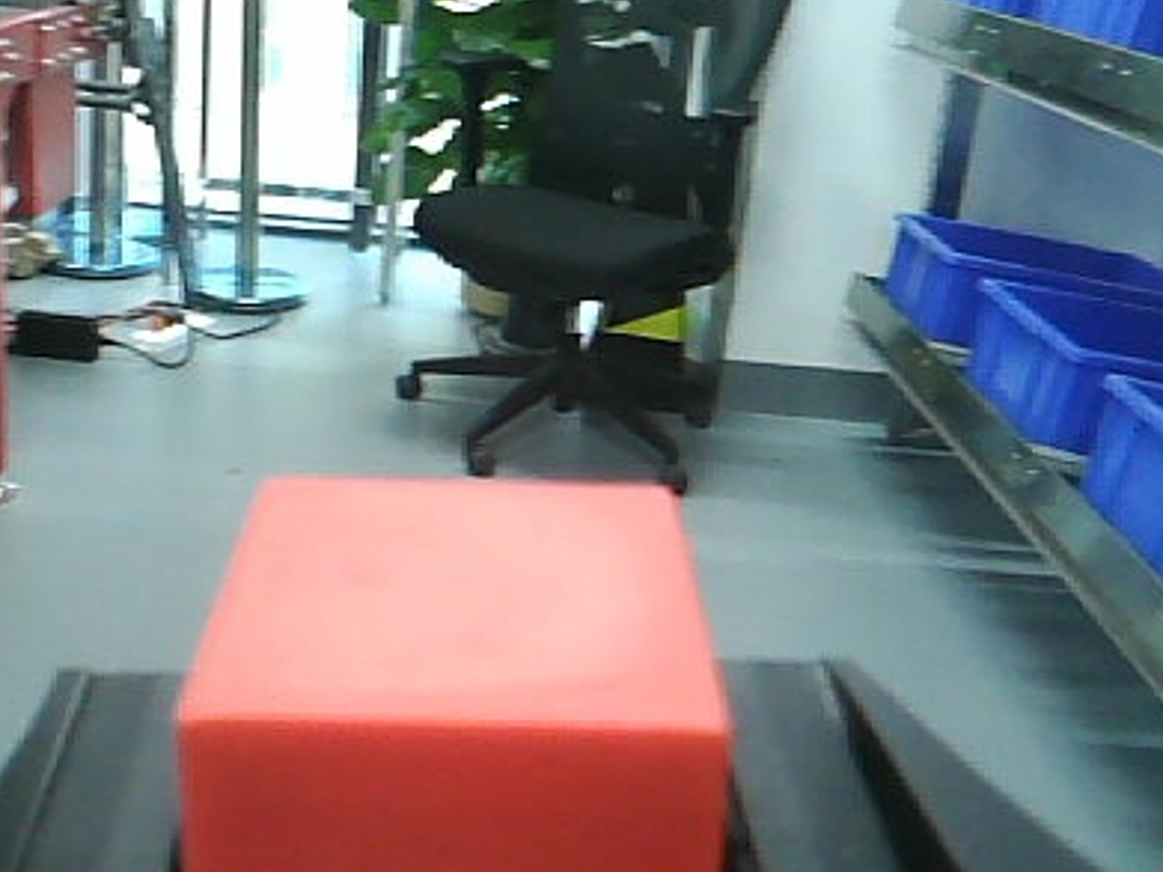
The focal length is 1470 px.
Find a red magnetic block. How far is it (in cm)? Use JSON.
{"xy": [453, 715], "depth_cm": 8.6}
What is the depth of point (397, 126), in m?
3.542
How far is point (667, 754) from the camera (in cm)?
8.5
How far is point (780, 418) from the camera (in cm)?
311.7
